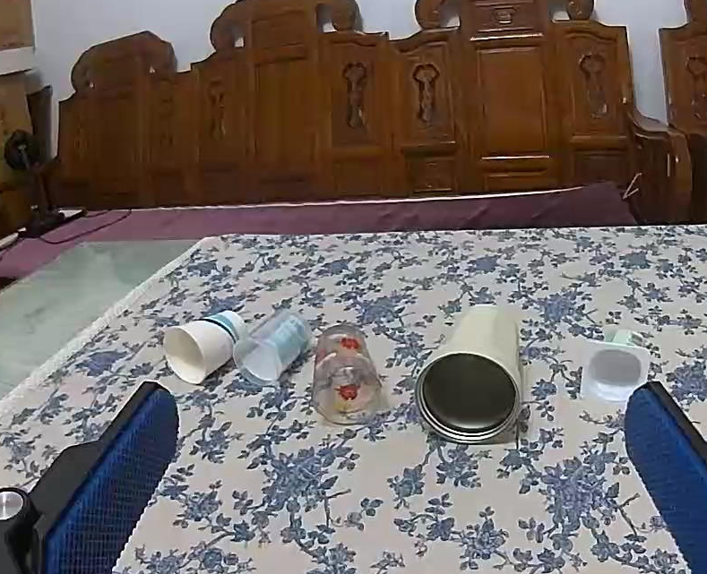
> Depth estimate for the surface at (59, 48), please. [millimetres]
The depth is 1939 mm.
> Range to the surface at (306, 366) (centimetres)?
Looks like 62 cm.
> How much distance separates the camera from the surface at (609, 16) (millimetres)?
Roughly 1318 mm.
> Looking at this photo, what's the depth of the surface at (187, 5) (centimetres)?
The surface at (187, 5) sits about 170 cm away.
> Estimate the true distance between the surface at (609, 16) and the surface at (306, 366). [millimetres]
That's roughly 1355 mm.
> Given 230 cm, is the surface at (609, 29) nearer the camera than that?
Yep
